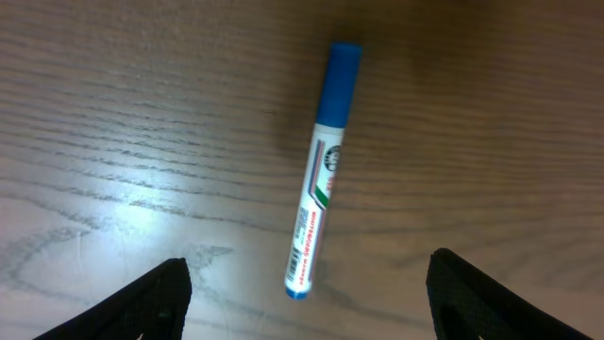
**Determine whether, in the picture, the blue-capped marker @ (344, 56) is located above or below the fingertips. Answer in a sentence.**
In the picture, the blue-capped marker @ (344, 56) is above the fingertips.

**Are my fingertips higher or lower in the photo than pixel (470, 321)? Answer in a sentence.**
In the photo, the fingertips appear higher than pixel (470, 321).

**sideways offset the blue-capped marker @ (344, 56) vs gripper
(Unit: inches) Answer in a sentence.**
Lining my fingers up with the blue-capped marker @ (344, 56) takes a sideways move of 0.8 in to the right.

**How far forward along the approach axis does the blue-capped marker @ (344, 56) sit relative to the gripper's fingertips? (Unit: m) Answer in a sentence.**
The blue-capped marker @ (344, 56) lies ahead of the gripper tips, along the gripper axis, by 0.077 m.

